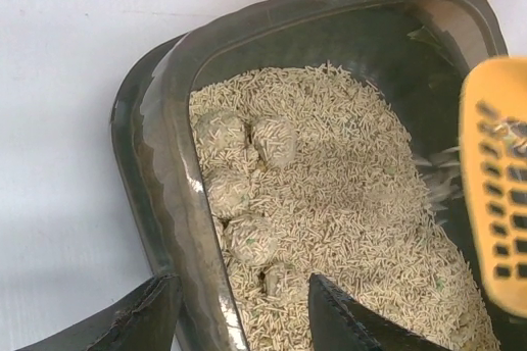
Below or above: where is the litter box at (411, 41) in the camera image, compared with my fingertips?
Above.

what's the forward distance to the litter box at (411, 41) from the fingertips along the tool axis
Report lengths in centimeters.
21.5 cm.

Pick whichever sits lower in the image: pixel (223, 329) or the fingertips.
Pixel (223, 329).

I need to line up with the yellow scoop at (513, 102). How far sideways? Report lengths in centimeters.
Right by 10.9 cm.

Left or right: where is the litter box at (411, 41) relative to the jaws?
Right.

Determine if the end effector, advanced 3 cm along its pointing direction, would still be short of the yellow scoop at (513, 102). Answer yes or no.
Yes.

